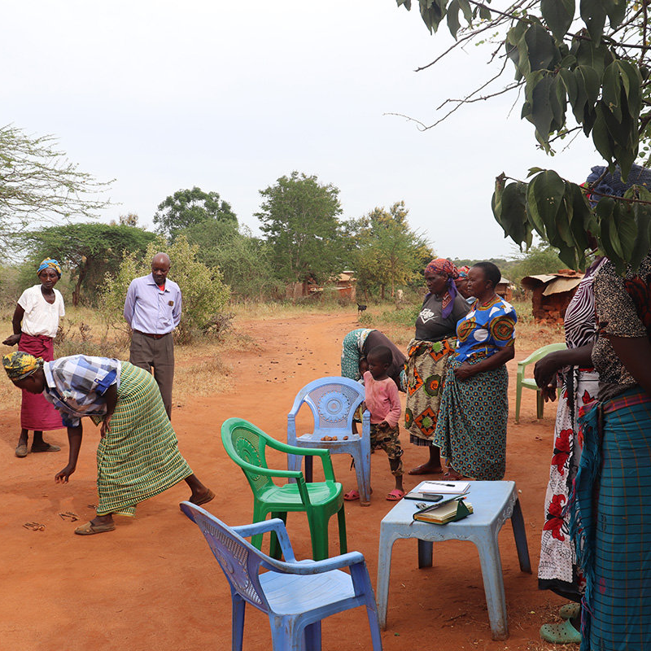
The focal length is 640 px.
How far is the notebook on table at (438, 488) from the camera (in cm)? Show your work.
Endpoints: (409, 492), (475, 481)
Physical size ≈ 36.1 cm
Apparent size = sqrt((475 - 409)^2 + (492 - 481)^2) = 67 px
Distance = focal length * physical size / apparent size = 640 * 36.1 / 67 = 344.8 cm
